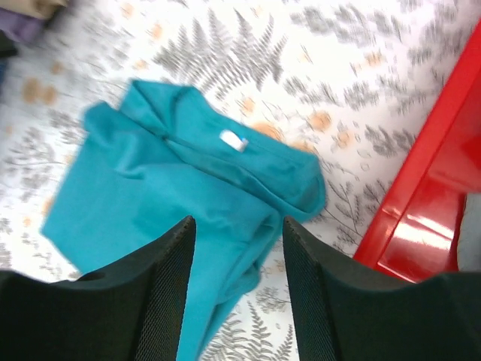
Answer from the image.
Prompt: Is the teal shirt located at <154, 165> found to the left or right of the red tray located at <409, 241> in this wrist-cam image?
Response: left

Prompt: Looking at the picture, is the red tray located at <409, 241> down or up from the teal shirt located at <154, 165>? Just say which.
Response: down

